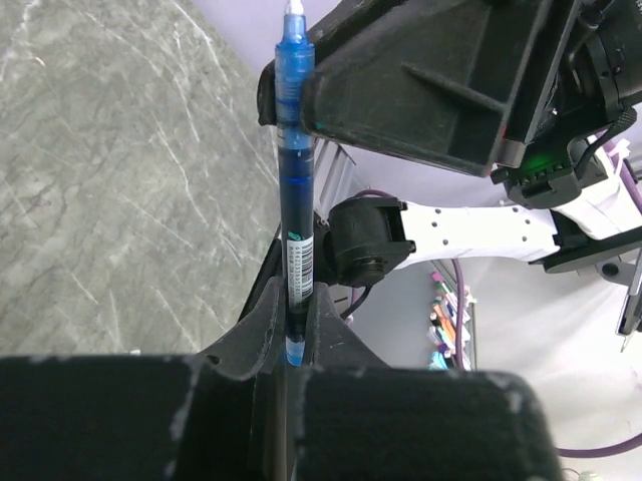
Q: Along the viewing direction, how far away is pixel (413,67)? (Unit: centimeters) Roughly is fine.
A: 11 centimeters
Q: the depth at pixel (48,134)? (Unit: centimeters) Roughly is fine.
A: 32 centimeters
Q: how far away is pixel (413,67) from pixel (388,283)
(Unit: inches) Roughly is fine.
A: 23 inches
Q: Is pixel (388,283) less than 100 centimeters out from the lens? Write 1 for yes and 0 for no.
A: 1
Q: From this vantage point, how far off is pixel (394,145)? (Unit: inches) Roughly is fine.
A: 4 inches
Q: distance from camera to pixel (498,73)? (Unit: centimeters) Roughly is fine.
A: 13 centimeters
